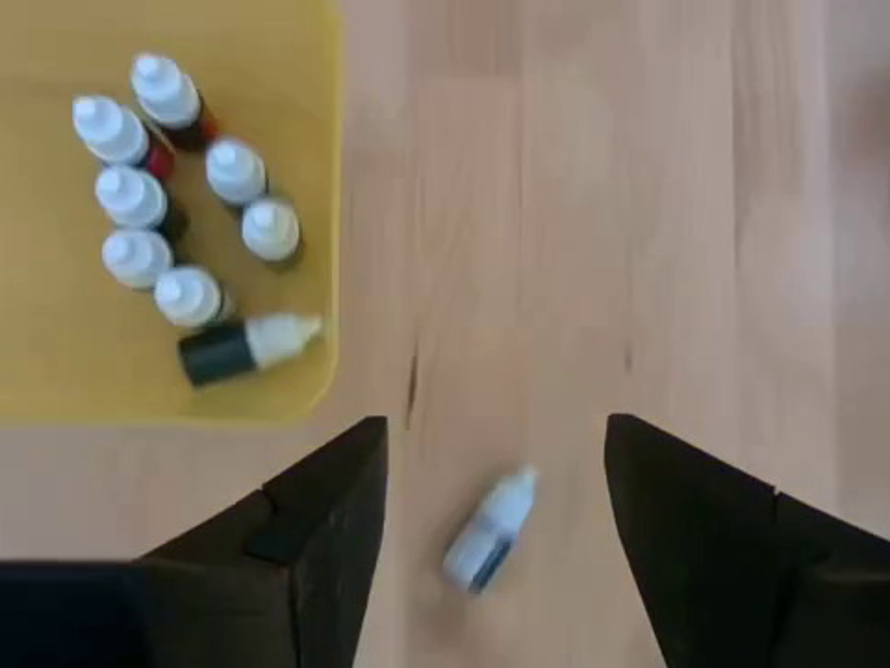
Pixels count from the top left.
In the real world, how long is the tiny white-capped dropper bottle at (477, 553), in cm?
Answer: about 5.0 centimeters
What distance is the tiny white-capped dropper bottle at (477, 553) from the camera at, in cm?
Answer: about 21.6 centimeters
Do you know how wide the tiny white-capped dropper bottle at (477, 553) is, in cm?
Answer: about 1.7 centimeters
